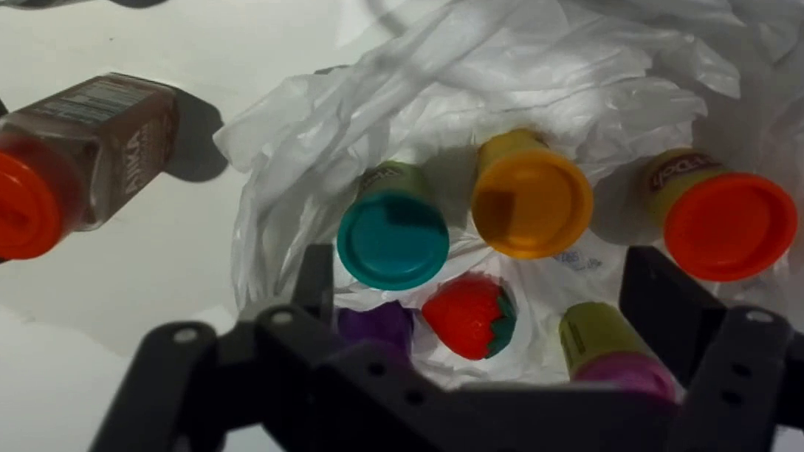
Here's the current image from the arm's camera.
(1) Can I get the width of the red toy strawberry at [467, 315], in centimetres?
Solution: The red toy strawberry at [467, 315]: about 4.4 centimetres.
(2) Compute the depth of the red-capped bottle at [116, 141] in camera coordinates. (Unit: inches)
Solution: The red-capped bottle at [116, 141] sits about 8.6 inches away.
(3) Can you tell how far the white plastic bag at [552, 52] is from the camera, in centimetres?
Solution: I'd estimate 24.3 centimetres.
